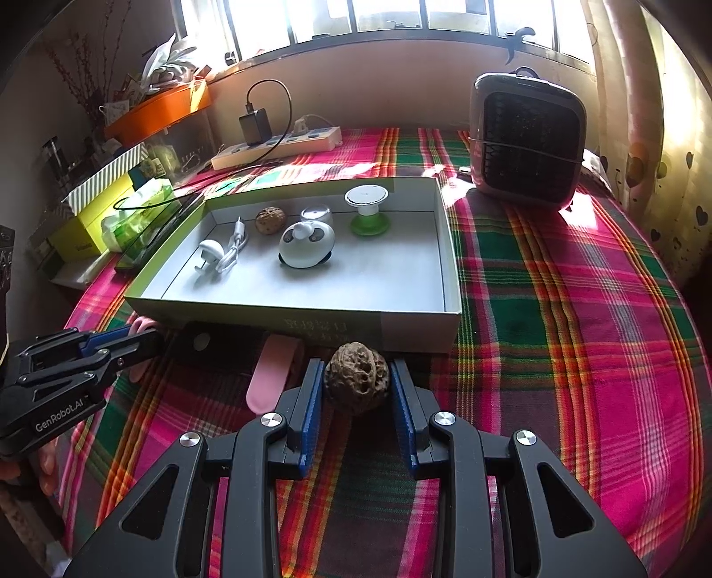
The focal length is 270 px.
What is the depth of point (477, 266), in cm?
18.4
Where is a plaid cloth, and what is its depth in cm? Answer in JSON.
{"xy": [556, 311], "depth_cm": 14.7}
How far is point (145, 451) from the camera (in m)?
0.117
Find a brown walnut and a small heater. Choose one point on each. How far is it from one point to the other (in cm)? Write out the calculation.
Brown walnut: at (357, 383), depth: about 10.2 cm
Small heater: at (527, 138), depth: about 17.4 cm
Offset across the image: about 23.1 cm
Depth offset = 17.4 - 10.2 = 7.2 cm
Distance = sqrt(offset across the image^2 + depth offset^2) = sqrt(23.1^2 + 7.2^2) = 24.2 cm
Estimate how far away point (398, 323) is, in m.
0.126
